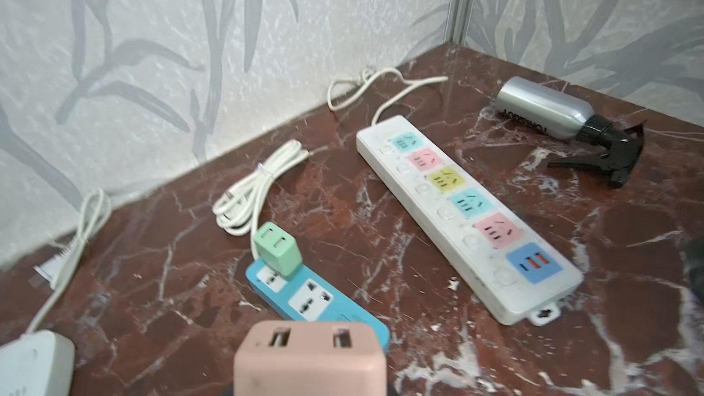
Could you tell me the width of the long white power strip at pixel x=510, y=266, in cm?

Something like 8.7 centimetres.

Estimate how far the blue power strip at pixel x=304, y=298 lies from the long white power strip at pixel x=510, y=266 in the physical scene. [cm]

The distance is about 19.9 centimetres.

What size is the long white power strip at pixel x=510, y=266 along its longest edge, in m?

Best guess, 0.307 metres.

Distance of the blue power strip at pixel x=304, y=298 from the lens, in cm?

Looks like 28.6 centimetres.

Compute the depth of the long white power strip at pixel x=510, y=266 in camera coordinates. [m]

I'd say 0.271 metres.

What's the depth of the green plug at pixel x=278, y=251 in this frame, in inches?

10.5 inches from the camera.

